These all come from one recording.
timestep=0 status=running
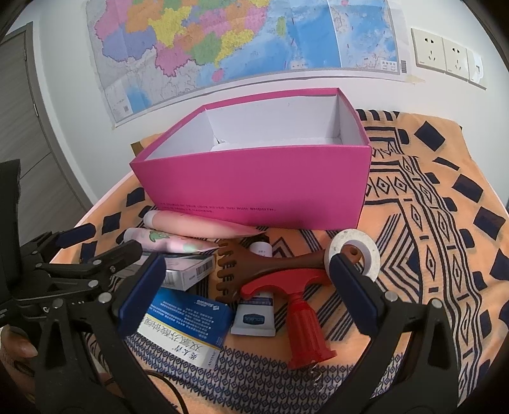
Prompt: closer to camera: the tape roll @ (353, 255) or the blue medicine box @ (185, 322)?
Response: the blue medicine box

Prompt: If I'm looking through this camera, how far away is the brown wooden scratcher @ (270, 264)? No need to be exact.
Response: 17 centimetres

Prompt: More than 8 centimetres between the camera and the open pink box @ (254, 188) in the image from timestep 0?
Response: yes

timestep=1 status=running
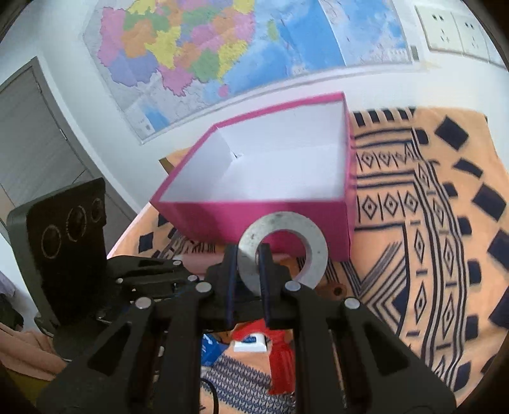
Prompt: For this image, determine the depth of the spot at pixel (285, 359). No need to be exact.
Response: 14 centimetres

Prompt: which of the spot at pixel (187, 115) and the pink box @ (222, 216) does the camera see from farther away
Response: the spot at pixel (187, 115)

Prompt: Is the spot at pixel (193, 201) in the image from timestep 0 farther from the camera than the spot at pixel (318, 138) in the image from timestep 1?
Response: no

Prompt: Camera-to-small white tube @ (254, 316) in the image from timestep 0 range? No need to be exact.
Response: 15 centimetres

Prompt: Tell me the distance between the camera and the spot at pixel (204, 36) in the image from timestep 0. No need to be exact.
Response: 29 centimetres

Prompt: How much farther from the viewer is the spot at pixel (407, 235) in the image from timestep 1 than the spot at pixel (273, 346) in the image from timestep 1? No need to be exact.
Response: 2 centimetres

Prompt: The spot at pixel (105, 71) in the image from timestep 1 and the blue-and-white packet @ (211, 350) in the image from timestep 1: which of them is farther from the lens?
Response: the spot at pixel (105, 71) in the image from timestep 1

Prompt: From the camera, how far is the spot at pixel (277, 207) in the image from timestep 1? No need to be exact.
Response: 17 centimetres

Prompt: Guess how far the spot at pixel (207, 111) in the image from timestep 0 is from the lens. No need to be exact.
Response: 36 centimetres

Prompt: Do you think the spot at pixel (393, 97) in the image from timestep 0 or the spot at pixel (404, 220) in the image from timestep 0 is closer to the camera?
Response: the spot at pixel (404, 220) in the image from timestep 0

